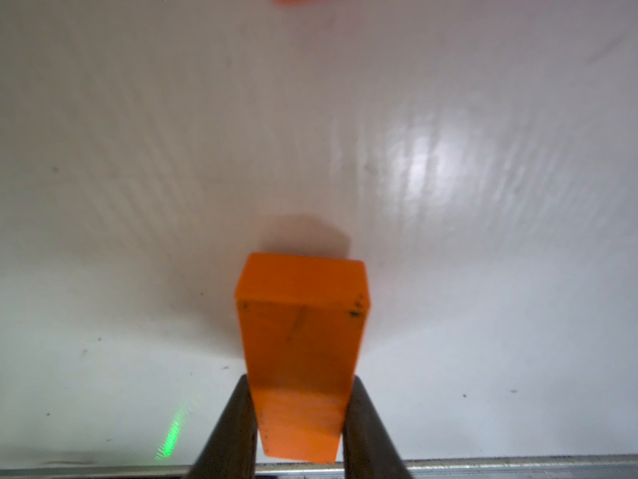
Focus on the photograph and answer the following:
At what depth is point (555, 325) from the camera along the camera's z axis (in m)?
0.09

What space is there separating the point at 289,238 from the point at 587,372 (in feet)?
0.42

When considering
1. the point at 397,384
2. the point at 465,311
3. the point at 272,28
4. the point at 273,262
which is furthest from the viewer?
the point at 397,384

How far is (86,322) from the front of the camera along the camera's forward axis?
84 mm

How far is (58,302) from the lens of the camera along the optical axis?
0.08 meters

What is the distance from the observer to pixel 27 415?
132 millimetres

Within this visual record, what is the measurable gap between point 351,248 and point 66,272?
0.08 metres

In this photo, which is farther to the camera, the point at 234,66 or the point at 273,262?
the point at 273,262

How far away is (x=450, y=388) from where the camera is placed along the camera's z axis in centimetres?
11.8

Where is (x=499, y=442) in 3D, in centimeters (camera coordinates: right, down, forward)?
(10.5, 11.2, 16.5)

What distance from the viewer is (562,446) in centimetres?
17.0

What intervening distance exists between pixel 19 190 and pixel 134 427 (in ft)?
0.49

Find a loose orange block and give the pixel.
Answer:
(302, 331)

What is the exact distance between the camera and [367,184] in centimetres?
5.6

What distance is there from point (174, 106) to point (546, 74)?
0.205ft

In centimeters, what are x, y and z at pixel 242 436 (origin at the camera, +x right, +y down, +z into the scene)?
(-2.1, 5.0, 7.1)

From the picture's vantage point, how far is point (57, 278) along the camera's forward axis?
0.232 feet

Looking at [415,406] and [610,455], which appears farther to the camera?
[610,455]
